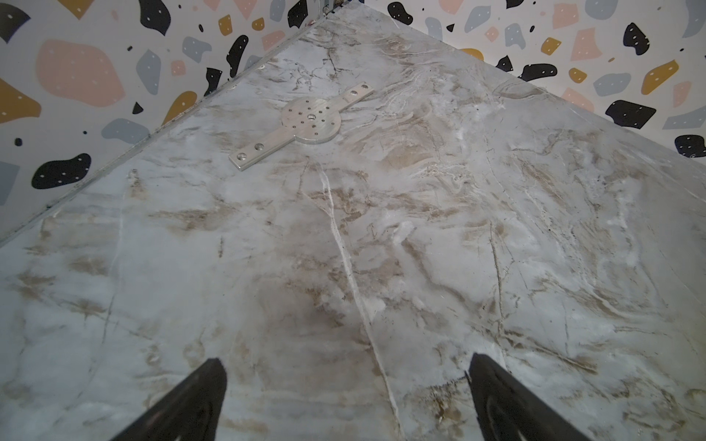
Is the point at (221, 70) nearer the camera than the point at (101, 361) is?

no

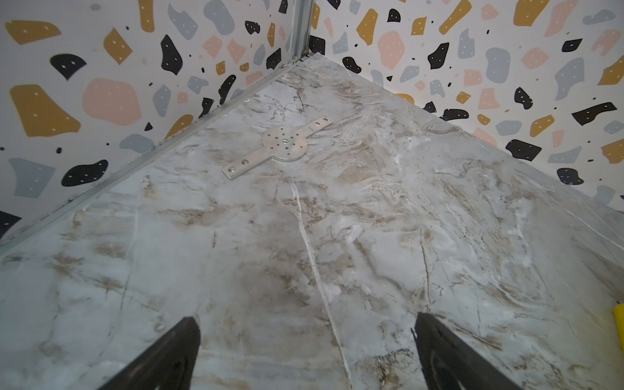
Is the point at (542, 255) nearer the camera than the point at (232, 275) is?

no

